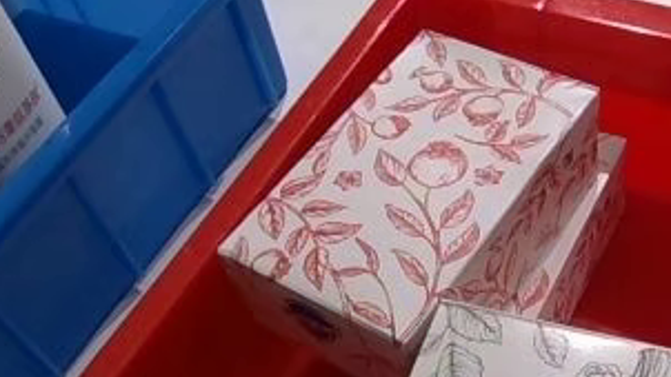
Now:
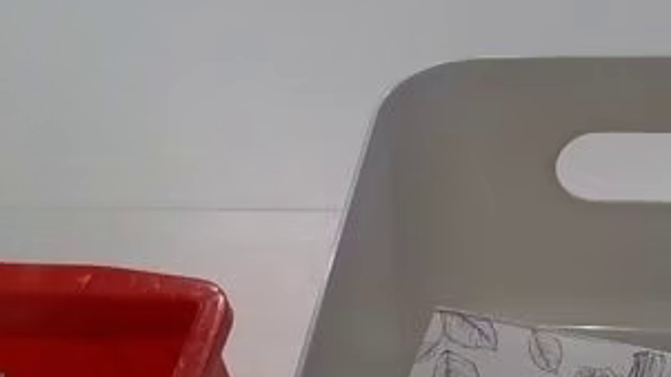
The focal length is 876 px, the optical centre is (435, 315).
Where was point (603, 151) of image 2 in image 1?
out of view
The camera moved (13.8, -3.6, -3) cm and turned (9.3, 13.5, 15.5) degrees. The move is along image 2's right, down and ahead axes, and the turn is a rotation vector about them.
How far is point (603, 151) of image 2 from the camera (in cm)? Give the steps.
Same point in image 1: out of view, so can't triangulate
Estimated depth ≈ 44.5 cm
